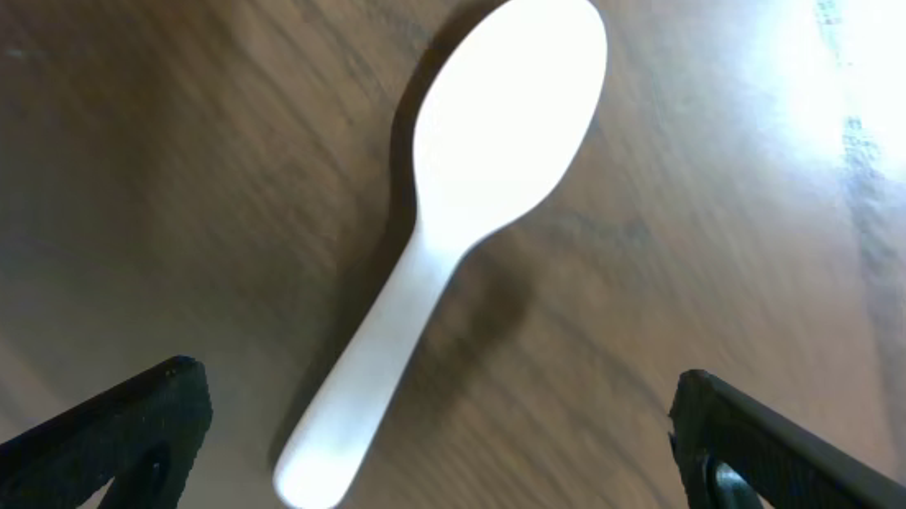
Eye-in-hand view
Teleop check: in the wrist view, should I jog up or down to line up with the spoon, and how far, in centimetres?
Up: 4.6 cm.
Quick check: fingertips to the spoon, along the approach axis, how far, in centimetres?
Roughly 4.1 cm.
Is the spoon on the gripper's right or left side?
Right.
